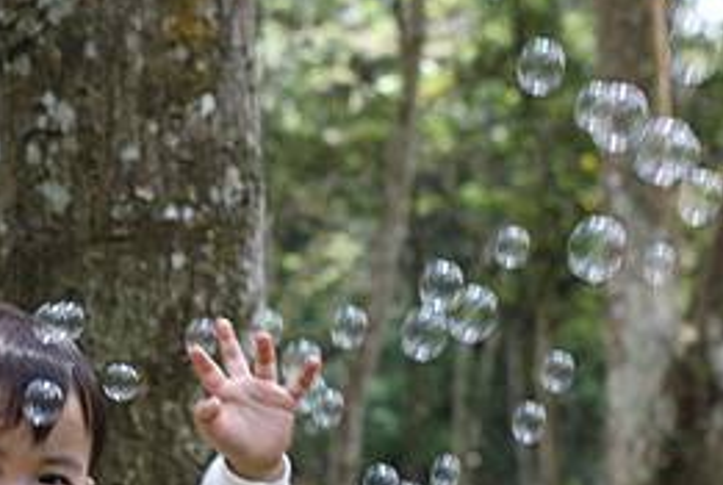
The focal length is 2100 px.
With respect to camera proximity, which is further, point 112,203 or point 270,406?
point 112,203

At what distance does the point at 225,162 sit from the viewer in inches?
179

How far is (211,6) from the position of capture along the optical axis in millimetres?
4589

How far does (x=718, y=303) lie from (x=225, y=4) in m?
4.42

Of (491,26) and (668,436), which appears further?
(491,26)

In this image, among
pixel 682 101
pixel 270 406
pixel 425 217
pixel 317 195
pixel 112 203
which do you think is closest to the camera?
pixel 270 406

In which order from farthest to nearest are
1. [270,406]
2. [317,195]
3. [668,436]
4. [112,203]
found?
1. [317,195]
2. [668,436]
3. [112,203]
4. [270,406]

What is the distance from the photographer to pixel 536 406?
5.66 meters

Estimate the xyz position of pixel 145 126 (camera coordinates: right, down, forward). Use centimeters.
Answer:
(-46, -25, 446)

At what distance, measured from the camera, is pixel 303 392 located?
2.92 meters

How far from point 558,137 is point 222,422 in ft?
49.4

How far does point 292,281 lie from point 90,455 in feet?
81.1

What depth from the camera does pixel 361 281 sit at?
2753 cm

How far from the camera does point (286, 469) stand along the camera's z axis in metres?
2.94

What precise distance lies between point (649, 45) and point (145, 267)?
4992 mm

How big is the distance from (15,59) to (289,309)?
902 inches

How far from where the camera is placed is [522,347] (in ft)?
74.9

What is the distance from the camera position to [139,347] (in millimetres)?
4487

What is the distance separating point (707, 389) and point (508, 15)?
10.4 metres

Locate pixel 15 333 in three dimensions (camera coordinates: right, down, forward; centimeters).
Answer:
(-49, 13, 295)

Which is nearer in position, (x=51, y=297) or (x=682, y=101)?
(x=51, y=297)

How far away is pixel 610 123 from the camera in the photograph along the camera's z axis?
21.1ft

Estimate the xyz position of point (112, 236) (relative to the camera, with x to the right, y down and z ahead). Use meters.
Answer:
(-0.53, -0.01, 4.46)
